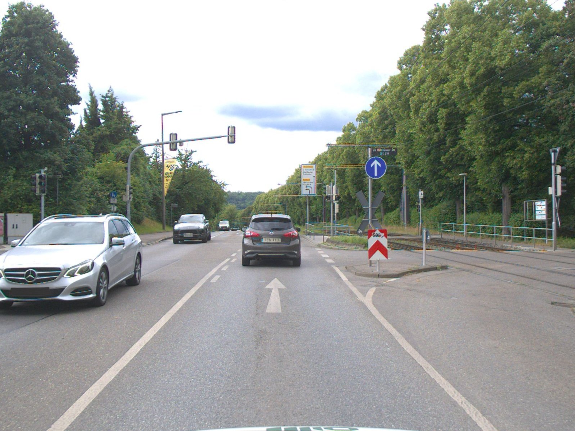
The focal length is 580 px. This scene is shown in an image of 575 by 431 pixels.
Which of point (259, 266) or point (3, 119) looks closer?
point (259, 266)

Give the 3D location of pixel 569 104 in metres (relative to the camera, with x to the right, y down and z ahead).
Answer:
(13.73, -5.17, 28.42)

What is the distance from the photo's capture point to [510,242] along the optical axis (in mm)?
30397

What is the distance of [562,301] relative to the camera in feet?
36.7

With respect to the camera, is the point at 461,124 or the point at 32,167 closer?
the point at 32,167

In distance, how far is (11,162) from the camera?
2930 centimetres

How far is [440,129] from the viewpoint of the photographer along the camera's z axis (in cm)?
4168

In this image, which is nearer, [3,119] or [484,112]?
[3,119]

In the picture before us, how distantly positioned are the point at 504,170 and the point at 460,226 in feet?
27.7

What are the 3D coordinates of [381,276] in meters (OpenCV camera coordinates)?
(2.31, 1.43, 14.25)

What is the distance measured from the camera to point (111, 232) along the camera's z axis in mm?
11497

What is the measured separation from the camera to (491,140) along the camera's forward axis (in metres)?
33.9

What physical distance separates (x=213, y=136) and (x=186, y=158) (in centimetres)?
4000

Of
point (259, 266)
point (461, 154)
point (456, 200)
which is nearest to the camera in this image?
point (259, 266)

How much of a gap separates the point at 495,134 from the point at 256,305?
29.2 m

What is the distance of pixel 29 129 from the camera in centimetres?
2851

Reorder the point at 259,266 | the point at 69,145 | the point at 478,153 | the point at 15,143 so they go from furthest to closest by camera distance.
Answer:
the point at 478,153
the point at 69,145
the point at 15,143
the point at 259,266

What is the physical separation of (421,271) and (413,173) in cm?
3552

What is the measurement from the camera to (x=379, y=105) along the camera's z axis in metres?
57.4

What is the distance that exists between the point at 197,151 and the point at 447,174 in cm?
3783

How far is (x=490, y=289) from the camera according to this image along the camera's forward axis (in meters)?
12.3

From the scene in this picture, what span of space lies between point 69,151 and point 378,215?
1766 inches

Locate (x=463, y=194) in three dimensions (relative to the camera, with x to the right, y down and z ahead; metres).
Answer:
(12.73, -1.45, 41.99)
